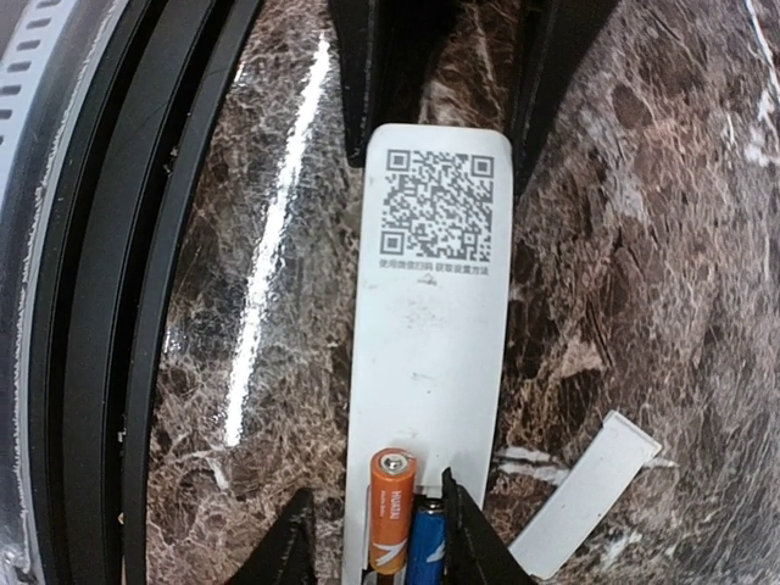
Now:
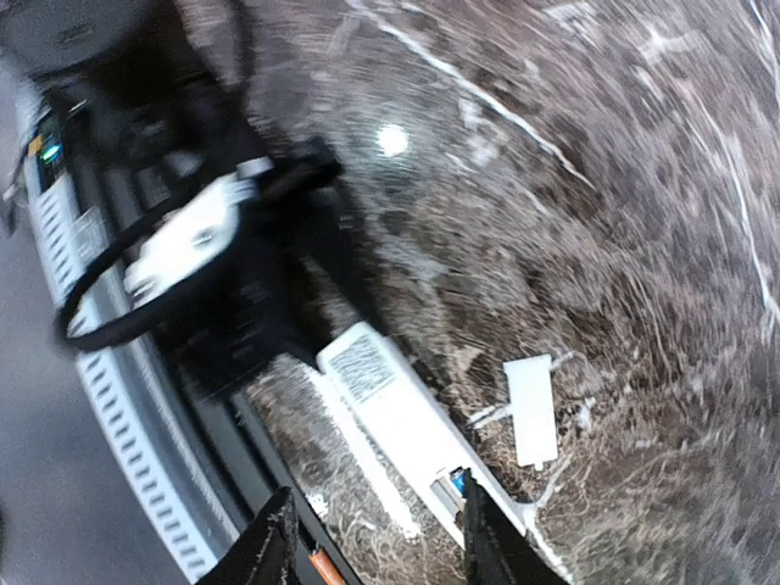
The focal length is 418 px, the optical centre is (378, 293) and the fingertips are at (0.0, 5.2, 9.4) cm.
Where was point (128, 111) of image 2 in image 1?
out of view
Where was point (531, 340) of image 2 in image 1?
[657, 410]
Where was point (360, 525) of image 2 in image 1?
[205, 466]
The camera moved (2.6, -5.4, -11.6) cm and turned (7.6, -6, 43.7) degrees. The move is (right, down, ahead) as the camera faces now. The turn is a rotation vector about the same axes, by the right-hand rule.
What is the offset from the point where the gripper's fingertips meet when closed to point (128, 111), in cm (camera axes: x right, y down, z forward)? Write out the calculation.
Match in image 1: out of view, so can't triangulate
Depth by eye ≈ 13.7 cm
Right of the camera ≈ -10.1 cm
Down from the camera ≈ -7.3 cm
Offset = (right, down, depth) - fingertips = (-10.1, -7.3, 13.7) - (0.0, 5.2, 9.4) = (-10.1, -12.5, 4.3) cm
Between the fingers? no
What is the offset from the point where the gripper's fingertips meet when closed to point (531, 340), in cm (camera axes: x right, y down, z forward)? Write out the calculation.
Match in image 1: (657, 410)
Lens distortion: too large to triangulate
Depth by eye ≈ 22.0 cm
Right of the camera ≈ 8.5 cm
Down from the camera ≈ 2.6 cm
Offset = (right, down, depth) - fingertips = (8.5, 2.6, 22.0) - (0.0, 5.2, 9.4) = (8.5, -2.6, 12.6) cm
Between the fingers? no
